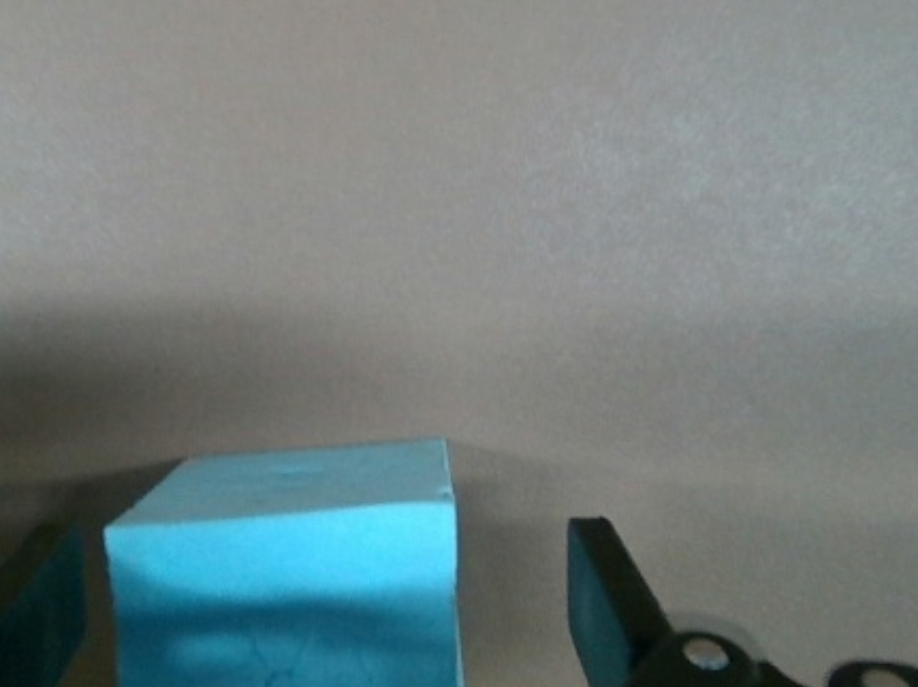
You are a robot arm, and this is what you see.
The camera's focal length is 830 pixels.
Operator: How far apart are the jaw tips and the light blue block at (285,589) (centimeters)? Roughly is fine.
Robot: 3 cm
